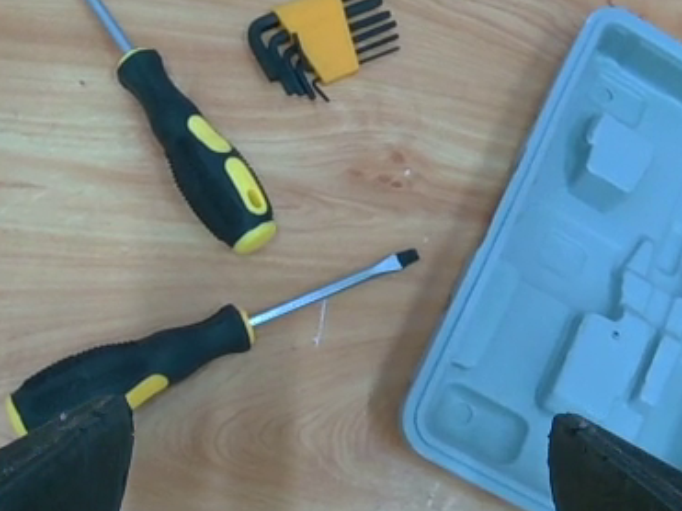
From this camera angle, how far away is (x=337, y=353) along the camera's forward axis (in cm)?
27.0

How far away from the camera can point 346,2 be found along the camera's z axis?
30.5 centimetres

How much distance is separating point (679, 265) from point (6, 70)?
0.908 ft

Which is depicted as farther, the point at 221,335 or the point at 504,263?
the point at 504,263

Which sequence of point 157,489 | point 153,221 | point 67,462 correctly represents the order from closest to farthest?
point 67,462
point 157,489
point 153,221

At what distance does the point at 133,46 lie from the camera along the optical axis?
0.28 m

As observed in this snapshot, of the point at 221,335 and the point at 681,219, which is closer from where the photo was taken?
the point at 221,335

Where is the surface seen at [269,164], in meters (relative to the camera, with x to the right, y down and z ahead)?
(-0.028, -0.035, 0.284)

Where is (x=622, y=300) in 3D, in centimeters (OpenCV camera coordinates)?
(11.3, 1.8, 28.8)

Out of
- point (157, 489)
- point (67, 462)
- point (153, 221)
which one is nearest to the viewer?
point (67, 462)

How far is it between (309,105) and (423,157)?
0.164 feet

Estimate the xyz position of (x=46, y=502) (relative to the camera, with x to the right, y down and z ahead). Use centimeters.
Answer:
(-4.5, 3.8, 10.6)

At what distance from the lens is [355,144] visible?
0.29 metres

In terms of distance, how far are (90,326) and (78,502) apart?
0.14m

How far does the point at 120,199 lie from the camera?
0.885 feet

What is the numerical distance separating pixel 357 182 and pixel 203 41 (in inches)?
3.23

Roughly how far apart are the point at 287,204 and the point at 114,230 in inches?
2.56

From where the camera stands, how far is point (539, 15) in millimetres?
325

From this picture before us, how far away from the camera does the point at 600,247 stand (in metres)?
0.29

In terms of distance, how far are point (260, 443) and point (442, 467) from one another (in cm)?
6.9

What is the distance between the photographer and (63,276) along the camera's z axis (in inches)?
10.18

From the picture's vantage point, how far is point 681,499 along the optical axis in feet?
0.31

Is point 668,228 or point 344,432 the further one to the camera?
point 668,228
